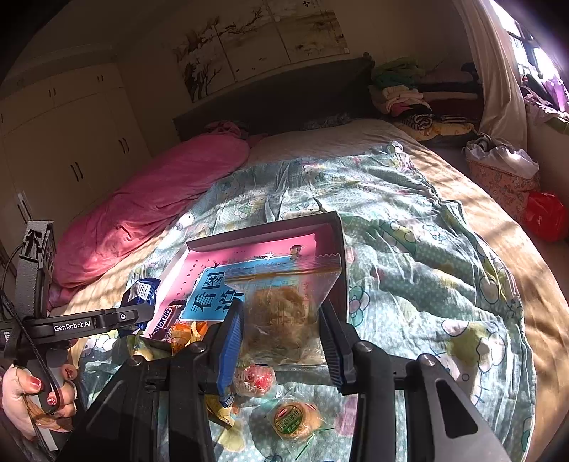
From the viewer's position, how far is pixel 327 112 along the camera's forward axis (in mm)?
1648

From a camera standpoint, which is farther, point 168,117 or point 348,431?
point 168,117

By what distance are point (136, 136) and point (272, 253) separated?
3.082m

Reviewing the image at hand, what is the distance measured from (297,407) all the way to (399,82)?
72.30 inches

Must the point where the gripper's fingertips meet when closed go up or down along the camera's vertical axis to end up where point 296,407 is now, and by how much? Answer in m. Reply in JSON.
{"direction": "down", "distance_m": 0.092}

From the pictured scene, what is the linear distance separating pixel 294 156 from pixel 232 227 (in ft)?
1.751

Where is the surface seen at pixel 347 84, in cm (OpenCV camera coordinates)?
(57.9, -145.2, 145.6)

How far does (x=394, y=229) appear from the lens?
10.79 inches

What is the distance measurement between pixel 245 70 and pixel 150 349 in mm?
2471

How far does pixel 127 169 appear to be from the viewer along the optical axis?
2114 millimetres

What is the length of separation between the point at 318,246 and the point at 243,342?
0.224 m

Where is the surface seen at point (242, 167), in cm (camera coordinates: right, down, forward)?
(-20.2, -41.1, 104.5)

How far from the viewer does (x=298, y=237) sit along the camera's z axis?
353mm

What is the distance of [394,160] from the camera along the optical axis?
517mm

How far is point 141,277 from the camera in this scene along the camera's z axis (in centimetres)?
41.2

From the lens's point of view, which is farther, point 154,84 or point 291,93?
point 154,84

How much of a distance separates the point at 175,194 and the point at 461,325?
2.896 feet

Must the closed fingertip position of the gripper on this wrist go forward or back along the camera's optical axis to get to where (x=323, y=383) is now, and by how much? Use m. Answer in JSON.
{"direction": "forward", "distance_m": 0.039}

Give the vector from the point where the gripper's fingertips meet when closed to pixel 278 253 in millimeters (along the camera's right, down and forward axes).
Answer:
(-7, -30, 211)

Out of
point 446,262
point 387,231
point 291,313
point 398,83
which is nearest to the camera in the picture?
point 291,313

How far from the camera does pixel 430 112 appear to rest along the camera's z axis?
1.024 m

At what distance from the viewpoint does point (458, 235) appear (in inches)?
9.00

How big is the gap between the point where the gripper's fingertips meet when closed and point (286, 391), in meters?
0.109

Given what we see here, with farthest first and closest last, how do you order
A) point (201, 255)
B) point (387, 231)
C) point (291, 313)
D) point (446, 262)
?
point (201, 255) > point (387, 231) > point (446, 262) > point (291, 313)

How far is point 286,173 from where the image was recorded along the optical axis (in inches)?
23.74

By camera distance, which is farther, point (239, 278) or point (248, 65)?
point (248, 65)

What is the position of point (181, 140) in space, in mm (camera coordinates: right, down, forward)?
(-1207, -1308, 2196)
